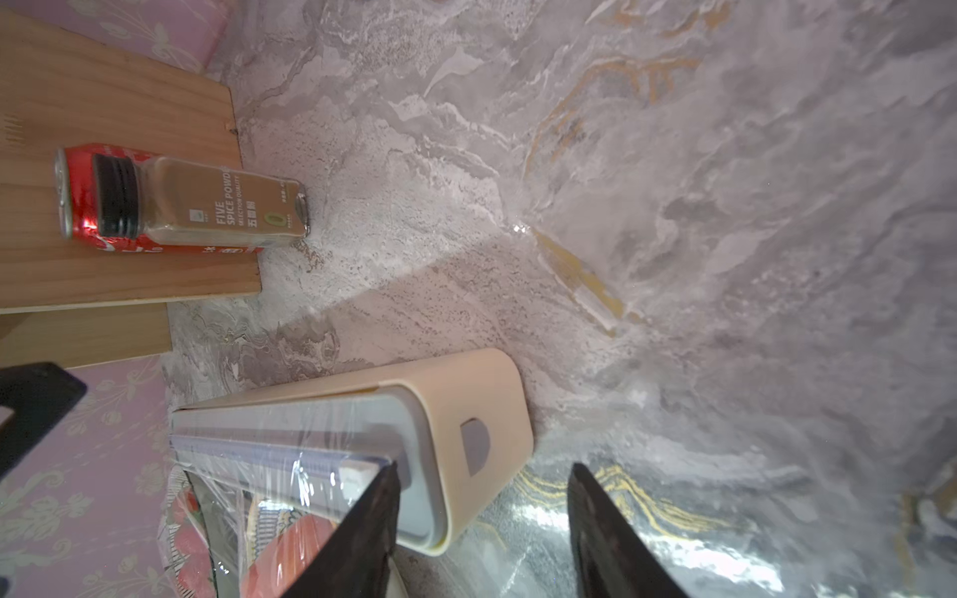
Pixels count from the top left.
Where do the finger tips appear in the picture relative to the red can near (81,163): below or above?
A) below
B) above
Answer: A
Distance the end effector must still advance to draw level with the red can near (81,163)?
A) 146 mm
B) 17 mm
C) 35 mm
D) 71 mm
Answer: A
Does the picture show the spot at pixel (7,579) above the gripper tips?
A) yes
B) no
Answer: B
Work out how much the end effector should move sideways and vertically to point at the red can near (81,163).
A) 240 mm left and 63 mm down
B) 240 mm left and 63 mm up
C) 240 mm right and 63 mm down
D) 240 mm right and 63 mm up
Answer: B
